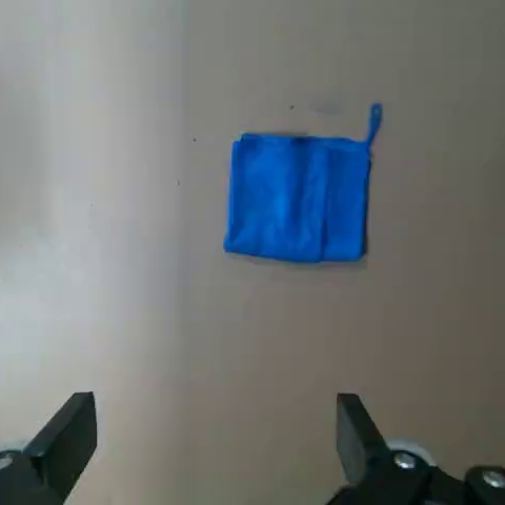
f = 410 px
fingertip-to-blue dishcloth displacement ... 78 millimeters right, 94 millimeters up and 355 millimeters forward
